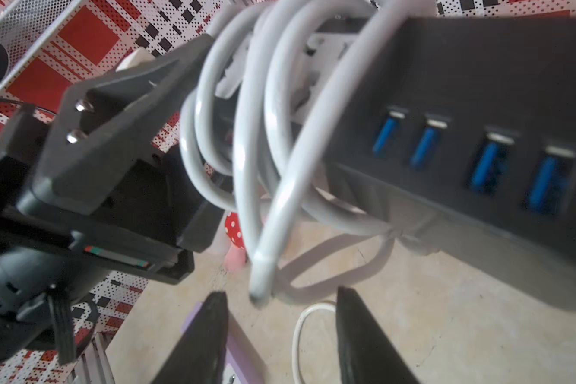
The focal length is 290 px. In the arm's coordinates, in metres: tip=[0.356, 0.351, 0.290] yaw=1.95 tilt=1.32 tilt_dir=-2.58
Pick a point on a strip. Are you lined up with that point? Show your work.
Strip: pixel (511, 74)
Spot straight below the gripper: (280, 315)
Error right in the image: about 0.079 m
Error up in the image: about 0.020 m
Image right, in the arm's axes = (cos(yaw), sin(yaw)) = (cos(1.95), sin(1.95)) = (-0.370, 0.929)
Image up, in the arm's axes = (-sin(yaw), cos(yaw)) = (-0.929, -0.370)
Move = error right * image right + error up * image up = 0.079 * (-0.370, 0.929) + 0.020 * (-0.929, -0.370) = (-0.048, 0.066) m
Target = tip + move = (0.356, 0.351) + (-0.048, 0.066) = (0.308, 0.417) m
Distance to move = sqrt((-0.048)^2 + 0.066^2) = 0.082 m
Lined up (within 0.02 m)? 0.082 >= 0.02, so no
